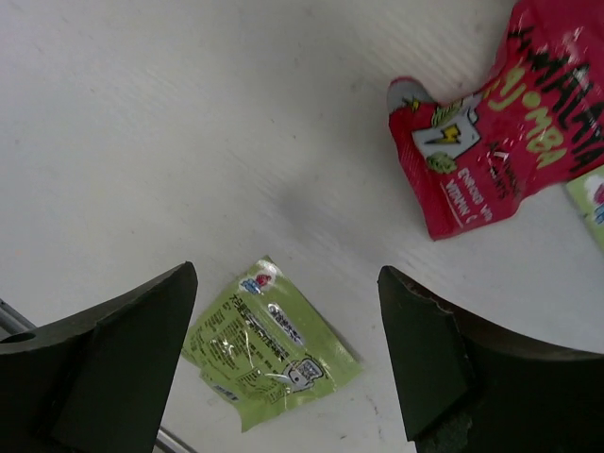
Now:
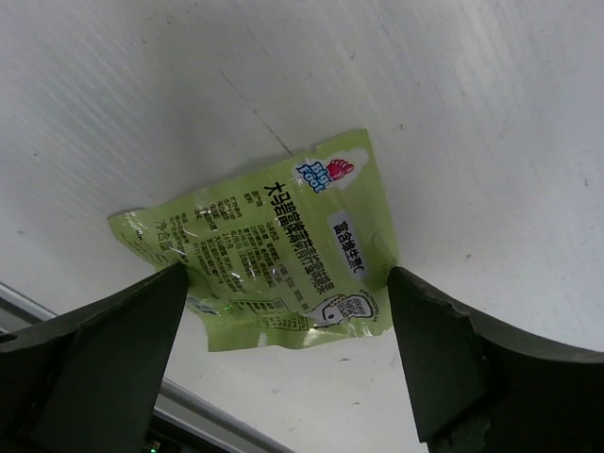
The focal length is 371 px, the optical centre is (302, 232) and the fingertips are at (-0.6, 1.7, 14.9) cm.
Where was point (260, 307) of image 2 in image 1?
[250, 378]
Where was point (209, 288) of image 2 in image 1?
[221, 372]
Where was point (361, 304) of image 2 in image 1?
[312, 365]
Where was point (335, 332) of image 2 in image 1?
[310, 395]
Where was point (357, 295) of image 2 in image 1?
[306, 359]
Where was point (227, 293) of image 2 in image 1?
[230, 371]
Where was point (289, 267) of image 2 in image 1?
[255, 344]
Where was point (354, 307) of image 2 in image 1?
[309, 369]
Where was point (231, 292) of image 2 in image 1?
[231, 370]
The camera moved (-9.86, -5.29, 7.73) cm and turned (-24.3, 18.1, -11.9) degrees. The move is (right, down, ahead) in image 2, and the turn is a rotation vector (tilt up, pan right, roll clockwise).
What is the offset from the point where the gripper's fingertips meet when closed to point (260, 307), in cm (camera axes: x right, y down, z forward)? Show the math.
In image 1: (250, 378)
Lens distortion: small
Corrected for the turn = (250, 378) rotated by (24.3, -18.1, 11.9) degrees = (113, 193)
Shift in x = 113 - 260 = -147 px
Pixels from centre = 113 - 302 = -189 px
Depth = (focal length × move right - pixels from centre × move ahead) / shift = (371 × (-9.86) - (-189) × 7.73) / (-147) = (-3658.06 - (-1460.97)) / (-147) = -2197.09 / (-147) = 14.9 cm
Right of the camera = (x - centre x) × depth / focal length = (260 - 302) × 14.9 / 371 = -1.7 cm
Down from the camera = (y - centre y) × depth / focal length = (307 - 232) × 14.9 / 371 = 3.0 cm
From the fingertips = (right, down, depth) - fingertips = (-1.7, 3.0, 14.9) - (-0.6, 1.7, 14.9) = (-1.1, 1.3, 0.0) cm
Between the fingers? yes
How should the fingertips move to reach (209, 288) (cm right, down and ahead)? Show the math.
In image 1: (221, 372)
Lens distortion: small
Corrected for the turn = (221, 372) rotated by (24.3, -18.1, 11.9) degrees = (79, 182)
Shift in x = 79 - 209 = -130 px
Pixels from centre = 79 - 302 = -223 px
Depth = (focal length × move right - pixels from centre × move ahead) / shift = (371 × (-9.86) - (-223) × 7.73) / (-130) = (-3658.06 - (-1723.79)) / (-130) = -1934.27 / (-130) = 14.9 cm
Right of the camera = (x - centre x) × depth / focal length = (209 - 302) × 14.9 / 371 = -3.7 cm
Down from the camera = (y - centre y) × depth / focal length = (288 - 232) × 14.9 / 371 = 2.2 cm
From the fingertips = (right, down, depth) - fingertips = (-3.7, 2.2, 14.9) - (-0.6, 1.7, 14.9) = (-3.1, 0.5, 0.0) cm
Between the fingers? maybe
